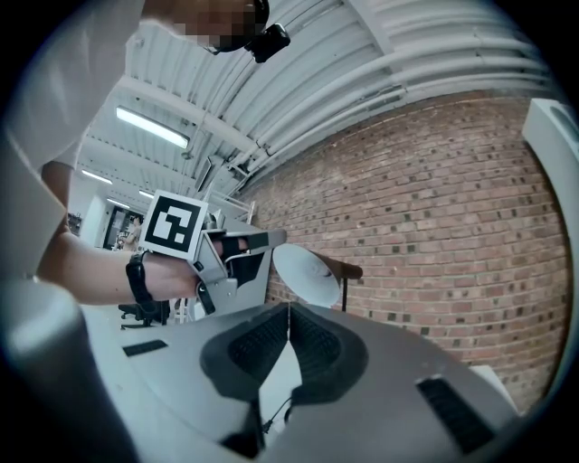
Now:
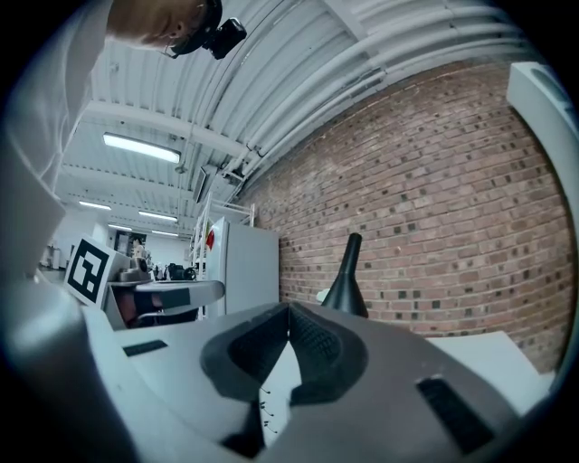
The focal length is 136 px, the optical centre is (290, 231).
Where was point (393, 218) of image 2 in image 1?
[394, 237]
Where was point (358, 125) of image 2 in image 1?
[371, 138]
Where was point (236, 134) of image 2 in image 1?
[248, 129]
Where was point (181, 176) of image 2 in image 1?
[186, 162]
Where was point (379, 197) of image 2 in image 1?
[382, 213]
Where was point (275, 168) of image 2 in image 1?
[281, 169]
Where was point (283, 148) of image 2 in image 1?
[292, 151]
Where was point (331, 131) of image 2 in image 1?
[343, 141]
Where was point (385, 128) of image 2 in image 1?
[398, 145]
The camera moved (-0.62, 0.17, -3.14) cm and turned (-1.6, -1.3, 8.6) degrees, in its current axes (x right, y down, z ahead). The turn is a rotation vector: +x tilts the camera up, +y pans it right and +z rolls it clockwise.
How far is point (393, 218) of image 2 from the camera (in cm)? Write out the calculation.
Same point in image 1: (394, 237)
Lens distortion: too large to triangulate
Depth ~ 66.1 cm
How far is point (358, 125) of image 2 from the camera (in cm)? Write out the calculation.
Same point in image 1: (371, 138)
Lens distortion: too large to triangulate
Depth ~ 87.7 cm
